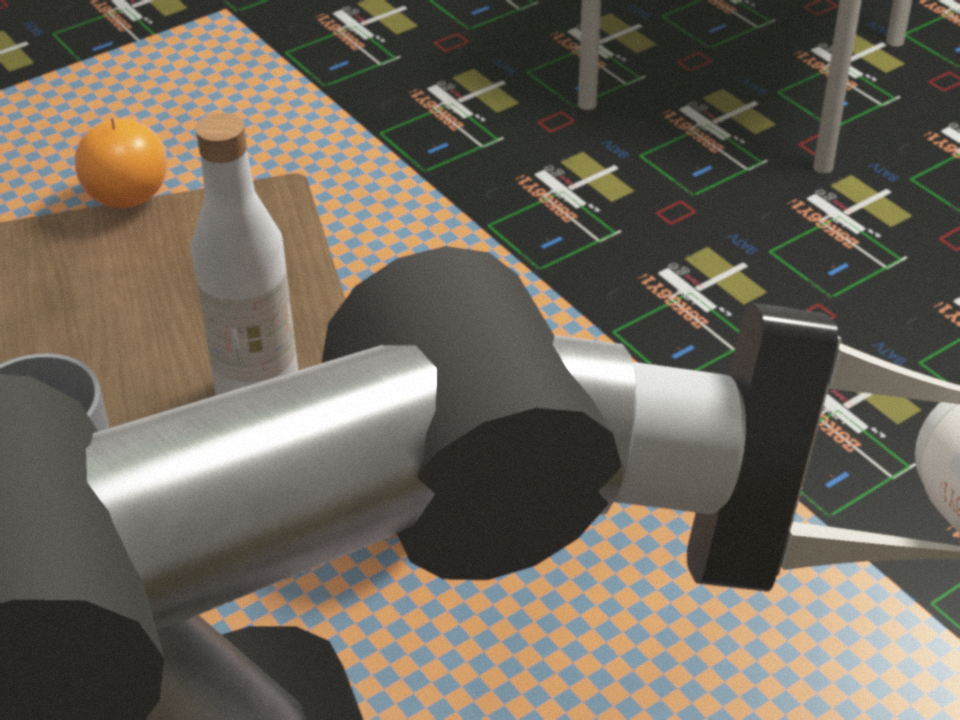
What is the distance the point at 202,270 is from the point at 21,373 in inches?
5.32

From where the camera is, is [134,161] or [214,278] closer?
[214,278]

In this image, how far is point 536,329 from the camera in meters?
0.752

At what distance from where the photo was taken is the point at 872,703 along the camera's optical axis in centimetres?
97.4

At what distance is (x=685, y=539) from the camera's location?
106.8 centimetres

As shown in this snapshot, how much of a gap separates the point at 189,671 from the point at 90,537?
0.095 meters

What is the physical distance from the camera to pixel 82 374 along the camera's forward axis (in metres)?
1.057

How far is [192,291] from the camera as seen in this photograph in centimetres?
125.5

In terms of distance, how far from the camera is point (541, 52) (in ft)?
8.705

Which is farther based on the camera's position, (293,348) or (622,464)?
(293,348)

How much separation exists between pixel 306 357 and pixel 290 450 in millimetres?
544

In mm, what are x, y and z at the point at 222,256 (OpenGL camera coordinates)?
(-166, 67, -1052)

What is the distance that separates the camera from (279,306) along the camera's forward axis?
1.095 meters

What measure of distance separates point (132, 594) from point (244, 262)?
1.637 ft

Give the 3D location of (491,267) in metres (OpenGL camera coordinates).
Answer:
(0.005, 0.044, -0.778)

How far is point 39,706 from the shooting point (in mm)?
578

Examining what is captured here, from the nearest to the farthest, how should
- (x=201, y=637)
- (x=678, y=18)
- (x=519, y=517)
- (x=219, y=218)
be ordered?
(x=201, y=637) < (x=519, y=517) < (x=219, y=218) < (x=678, y=18)
